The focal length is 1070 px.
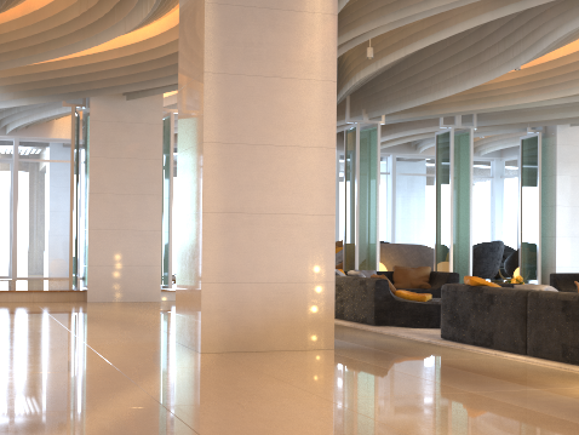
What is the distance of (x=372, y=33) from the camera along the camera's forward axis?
1299 centimetres

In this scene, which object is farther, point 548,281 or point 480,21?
point 548,281

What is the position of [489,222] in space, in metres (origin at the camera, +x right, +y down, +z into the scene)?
(5.57, 0.13, 29.49)

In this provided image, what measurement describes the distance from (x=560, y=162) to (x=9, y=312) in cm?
1130

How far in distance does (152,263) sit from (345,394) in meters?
12.6

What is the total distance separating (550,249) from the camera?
21636 millimetres

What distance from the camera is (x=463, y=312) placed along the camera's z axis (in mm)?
10391

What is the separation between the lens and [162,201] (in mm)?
20116

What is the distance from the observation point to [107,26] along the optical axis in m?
13.3

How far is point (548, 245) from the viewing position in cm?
2174

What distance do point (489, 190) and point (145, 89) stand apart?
14.3m

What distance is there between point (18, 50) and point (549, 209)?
36.8ft

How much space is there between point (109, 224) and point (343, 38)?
717 cm

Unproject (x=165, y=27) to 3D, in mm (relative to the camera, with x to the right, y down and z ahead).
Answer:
(-1687, -2611, 15034)

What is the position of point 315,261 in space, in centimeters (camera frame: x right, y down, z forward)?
(25, 40, 996)

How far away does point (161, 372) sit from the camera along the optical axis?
813cm

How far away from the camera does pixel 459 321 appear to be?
10.5 m

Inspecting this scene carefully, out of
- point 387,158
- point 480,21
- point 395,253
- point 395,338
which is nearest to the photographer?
point 395,338

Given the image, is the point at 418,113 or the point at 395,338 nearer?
the point at 395,338

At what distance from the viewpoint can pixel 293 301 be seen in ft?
32.4

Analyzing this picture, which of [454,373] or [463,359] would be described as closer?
[454,373]

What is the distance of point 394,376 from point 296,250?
2346 millimetres

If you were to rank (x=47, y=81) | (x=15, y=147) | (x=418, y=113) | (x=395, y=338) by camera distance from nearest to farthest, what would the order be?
(x=395, y=338), (x=47, y=81), (x=418, y=113), (x=15, y=147)
